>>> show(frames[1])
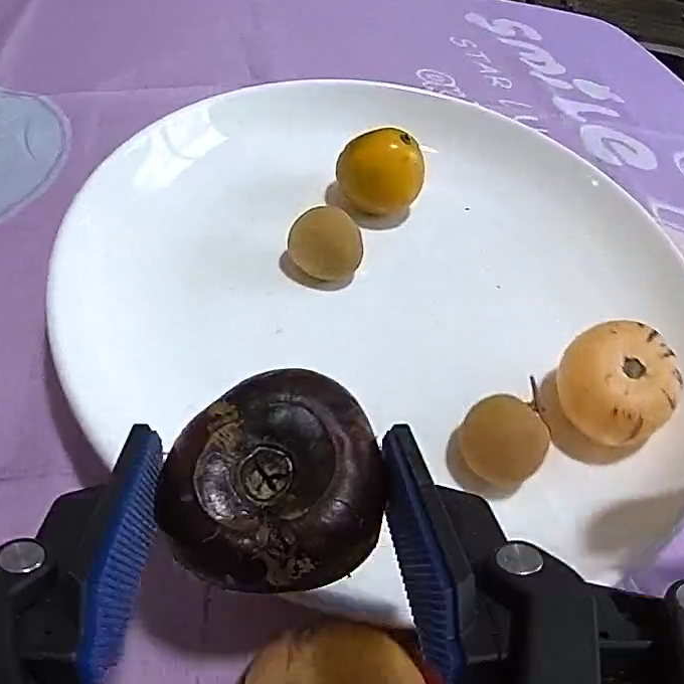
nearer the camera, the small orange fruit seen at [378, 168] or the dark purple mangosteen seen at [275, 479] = the dark purple mangosteen
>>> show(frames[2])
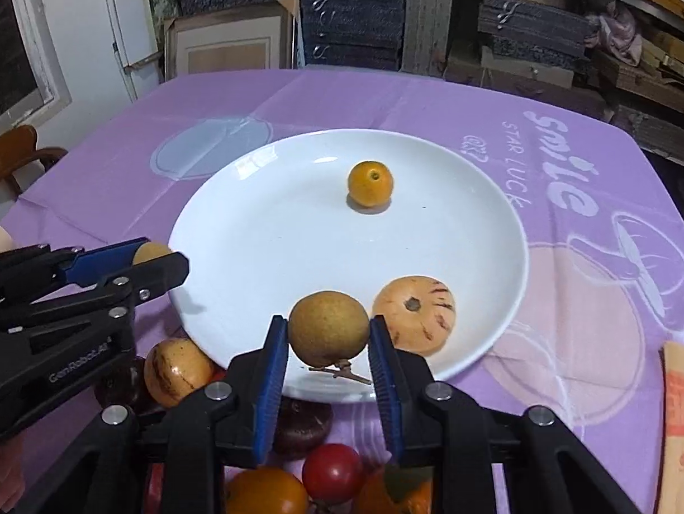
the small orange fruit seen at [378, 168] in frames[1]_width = 39 millimeters
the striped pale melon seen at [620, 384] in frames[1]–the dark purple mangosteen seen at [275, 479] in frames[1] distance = 134 millimeters
